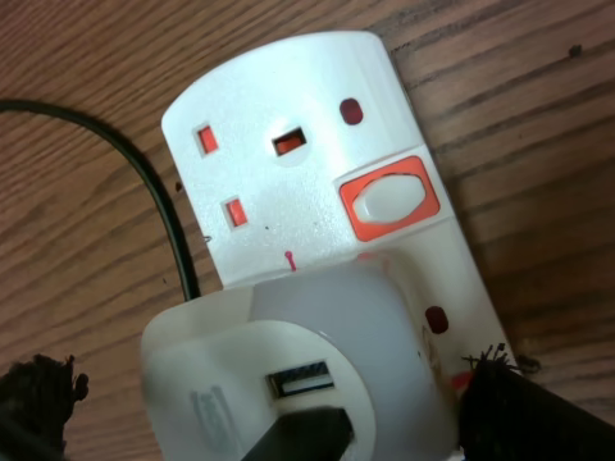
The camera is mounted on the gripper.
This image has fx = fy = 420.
Q: Tell me the distance from the viewpoint to the spot at column 150, row 383. I need it in inches. Round it. Use a full sentence.
A: Along the camera's viewing axis, the spot at column 150, row 383 is 4 inches out.
Q: Which has the larger distance to the camera, the spot at column 9, row 96 or the spot at column 227, row 115? Use a full sentence.
A: Of the spot at column 9, row 96 and the spot at column 227, row 115, the one sitting further away is the spot at column 9, row 96.
Q: depth of the spot at column 136, row 269
I need it in inches. Round it. Use a full sentence.
A: The spot at column 136, row 269 appears at a camera distance of 6 inches.
Q: Estimate the distance between the camera and the spot at column 473, row 323. I need it in inches. Round it. Use a full sentence.
A: In this image, the depth of the spot at column 473, row 323 is roughly 4 inches.
Q: Distance of the spot at column 560, row 295 from the lens, in inches? Round it. Use a full sentence.
A: The range from the camera to the spot at column 560, row 295 is 5 inches.
Q: distance camera the spot at column 601, row 126
I need it in inches. Round it. Use a full sentence.
A: Judging by eye, the spot at column 601, row 126 is 4 inches from the camera.
Q: Report the point-to-point distance between the spot at column 150, row 383 and the spot at column 9, row 96. I need it in inches. Round it. Use a full sentence.
A: The vector from the spot at column 150, row 383 to the spot at column 9, row 96 has a length of 6 inches.
